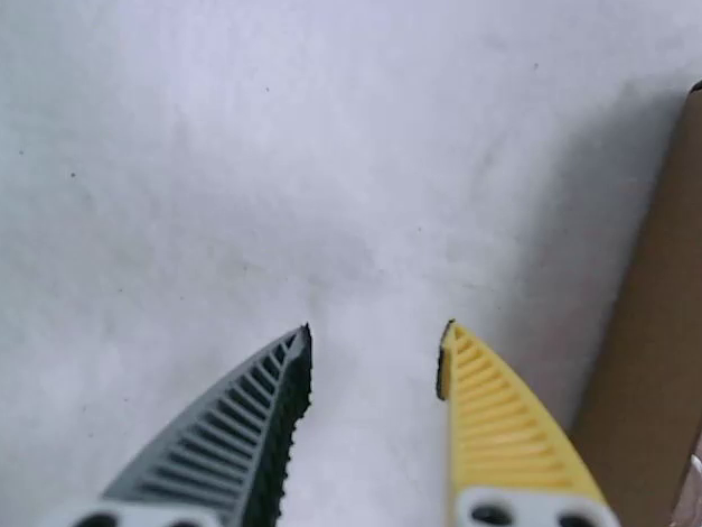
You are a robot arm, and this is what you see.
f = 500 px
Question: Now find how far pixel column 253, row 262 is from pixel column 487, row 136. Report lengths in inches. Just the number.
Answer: 3.2

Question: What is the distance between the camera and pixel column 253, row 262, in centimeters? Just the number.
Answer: 15.2

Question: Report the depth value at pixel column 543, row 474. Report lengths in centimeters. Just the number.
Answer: 8.6

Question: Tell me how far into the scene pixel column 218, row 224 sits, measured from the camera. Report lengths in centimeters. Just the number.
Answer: 15.2

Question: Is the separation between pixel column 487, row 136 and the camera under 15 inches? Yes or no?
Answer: yes

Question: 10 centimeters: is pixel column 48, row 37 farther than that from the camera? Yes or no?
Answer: yes

